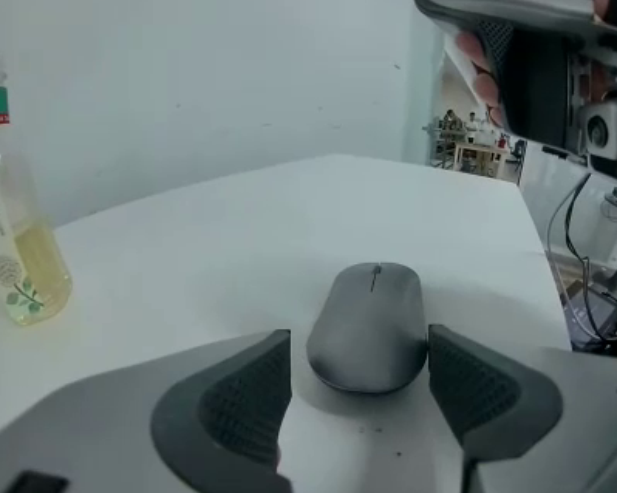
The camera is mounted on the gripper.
How far into the scene is the white table at pixel <228, 231>, counting from the camera? A rough figure will do. Answer: 298 mm.
How far into the scene is the spot at pixel <374, 51>, counting from the camera? A rough figure will do. Answer: 960 mm.
How far into the scene is the spot at pixel <422, 158>, counting from the camera? A rough figure will do. Answer: 1787 mm.
How far into the scene is the spot at pixel <211, 108>, counting from the camera? A rough figure will do. Answer: 583 mm.
How far into the scene is the spot at pixel <266, 266>, counting from the camera? A rough figure will do. Answer: 229 mm.
